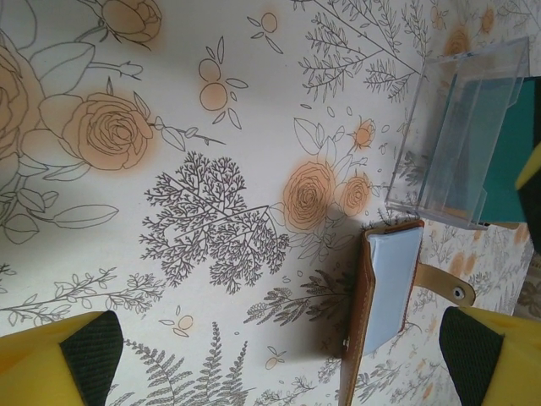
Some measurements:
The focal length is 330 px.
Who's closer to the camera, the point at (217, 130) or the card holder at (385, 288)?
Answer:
point at (217, 130)
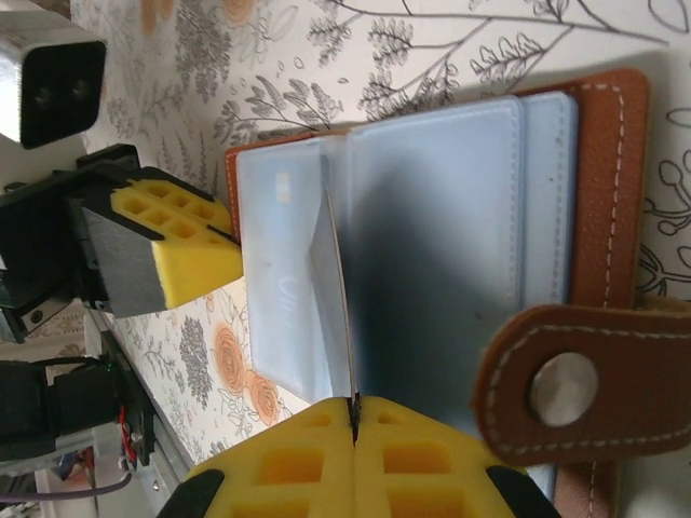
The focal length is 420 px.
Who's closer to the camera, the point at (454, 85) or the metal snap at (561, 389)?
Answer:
metal snap at (561, 389)
